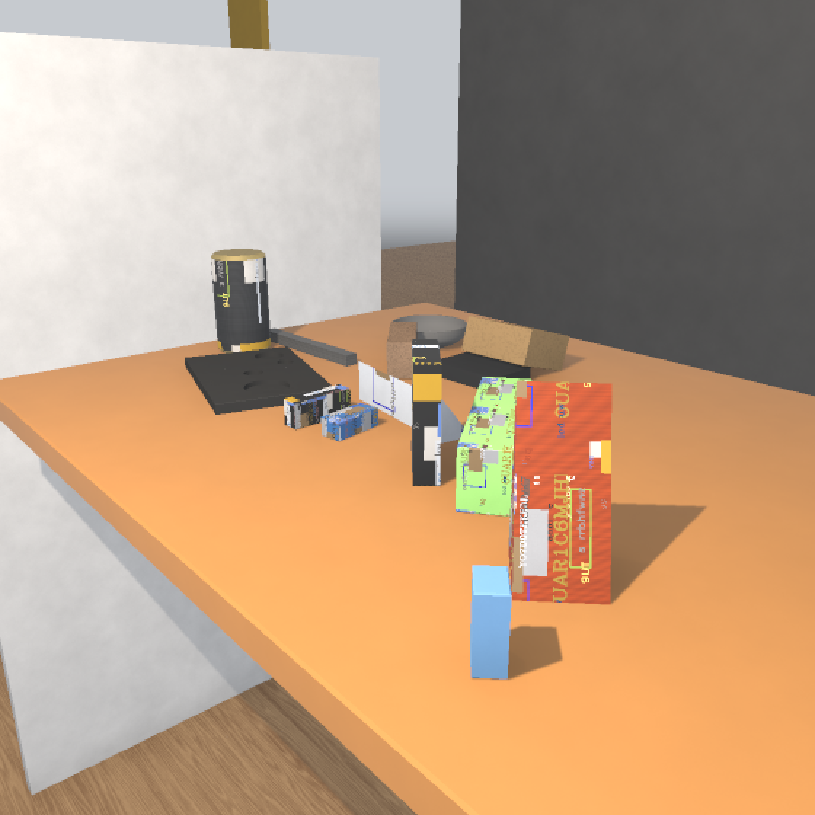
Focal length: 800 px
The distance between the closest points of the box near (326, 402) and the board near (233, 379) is 3 cm.
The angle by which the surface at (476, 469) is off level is 90 degrees.
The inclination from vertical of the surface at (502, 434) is 90 degrees.
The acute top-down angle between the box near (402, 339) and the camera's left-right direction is 89 degrees.
